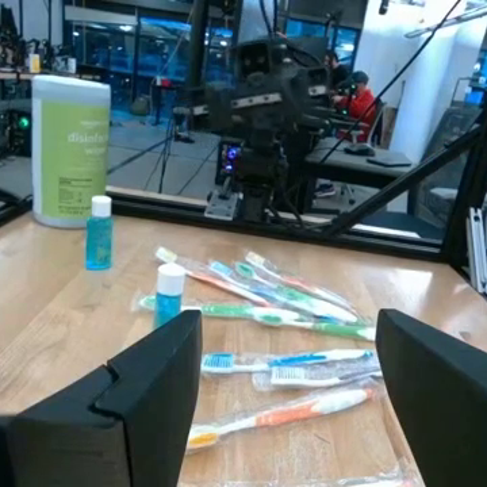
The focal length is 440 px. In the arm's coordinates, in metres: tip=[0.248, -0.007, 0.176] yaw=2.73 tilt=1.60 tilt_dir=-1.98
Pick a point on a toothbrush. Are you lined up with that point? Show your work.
Toothbrush: pixel (334, 401)
Going straight down, the gripper lands: below the picture
Error right in the picture ≈ 0.087 m
Error up in the picture ≈ 0.213 m
Picture right, in the arm's axes = (cos(yaw), sin(yaw)) = (cos(2.73), sin(2.73)) = (-0.916, 0.400)
Picture up, in the arm's axes = (-sin(yaw), cos(yaw)) = (-0.400, -0.916)
Move = error right × picture right + error up × picture up = 0.087 × (-0.916, 0.400) + 0.213 × (-0.400, -0.916) = (-0.165, -0.160) m
New position = tip + move = (0.248, -0.007) + (-0.165, -0.160) = (0.083, -0.167) m
Distance to move = √((-0.165)² + (-0.160)²) = 0.230 m
Lined up (within 0.02 m)? 0.230 ≥ 0.02, so no
